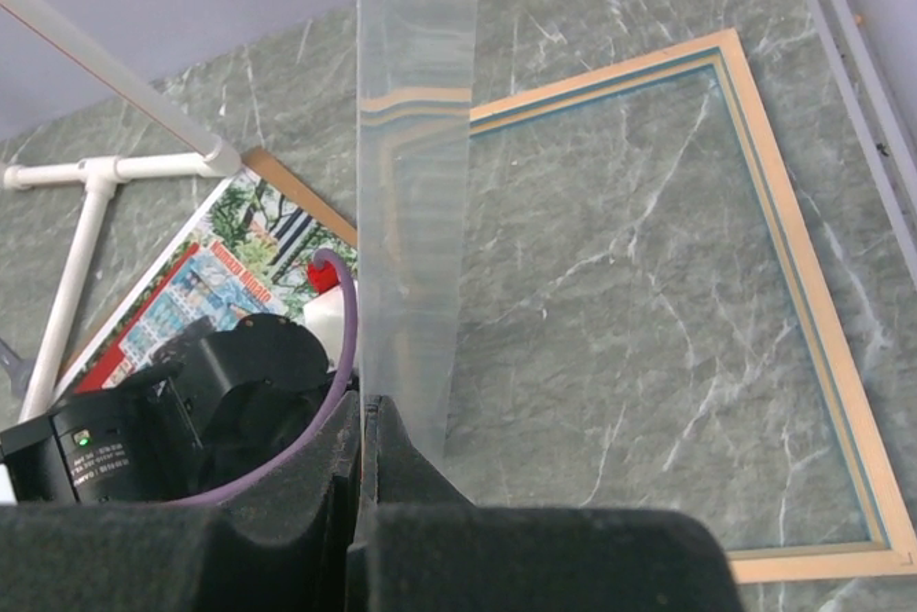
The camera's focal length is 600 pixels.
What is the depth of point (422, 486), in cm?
8.5
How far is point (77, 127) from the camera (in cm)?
82.8
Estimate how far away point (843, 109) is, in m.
0.475
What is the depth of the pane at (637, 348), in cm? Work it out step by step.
Actual size ~ 27.8 cm
Edge pixels: (450, 405), (790, 302)
Size in pixels = sqrt((790 - 450)**2 + (405 - 302)**2) = 355 px
Depth = focal length * actual size / size in pixels = 600 * 27.8 / 355 = 47.0 cm
